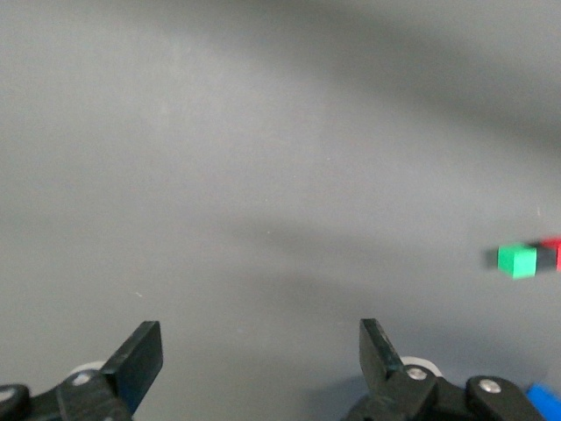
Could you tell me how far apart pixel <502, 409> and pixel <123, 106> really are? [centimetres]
49.4 cm.
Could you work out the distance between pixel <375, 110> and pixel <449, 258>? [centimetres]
25.7 cm.
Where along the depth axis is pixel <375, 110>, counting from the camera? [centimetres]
48.1 cm.
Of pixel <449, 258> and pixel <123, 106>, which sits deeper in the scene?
Pixel <449, 258>.
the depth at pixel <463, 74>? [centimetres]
48.1 cm.
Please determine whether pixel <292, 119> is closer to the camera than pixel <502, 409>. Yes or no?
No.
